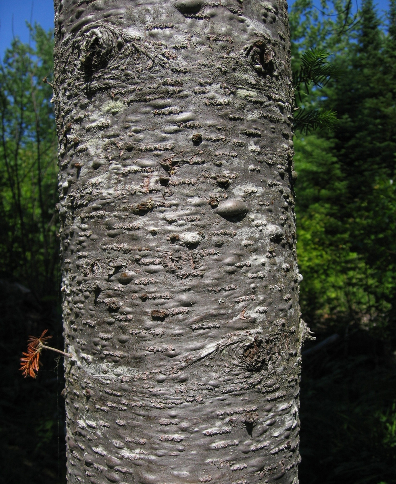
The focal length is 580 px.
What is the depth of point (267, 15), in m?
0.555
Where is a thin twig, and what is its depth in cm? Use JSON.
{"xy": [57, 350], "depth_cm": 56.3}
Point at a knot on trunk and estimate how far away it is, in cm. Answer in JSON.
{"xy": [99, 48], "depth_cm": 52.2}
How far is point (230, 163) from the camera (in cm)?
52.0
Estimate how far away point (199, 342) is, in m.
0.510
